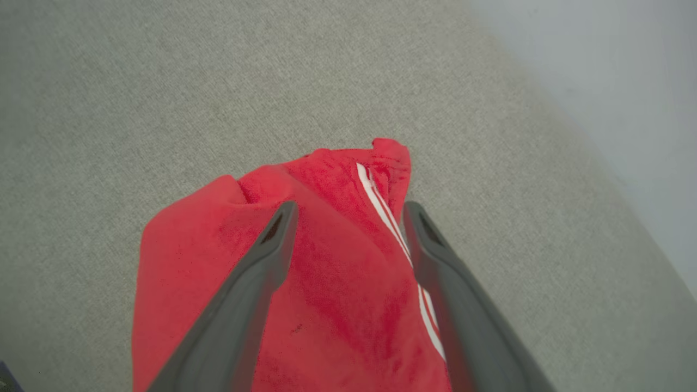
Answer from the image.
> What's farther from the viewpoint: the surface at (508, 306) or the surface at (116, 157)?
surface at (508, 306)
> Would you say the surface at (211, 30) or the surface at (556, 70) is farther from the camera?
surface at (556, 70)
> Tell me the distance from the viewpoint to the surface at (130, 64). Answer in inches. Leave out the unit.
7.4
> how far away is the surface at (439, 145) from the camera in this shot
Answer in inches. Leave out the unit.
8.7
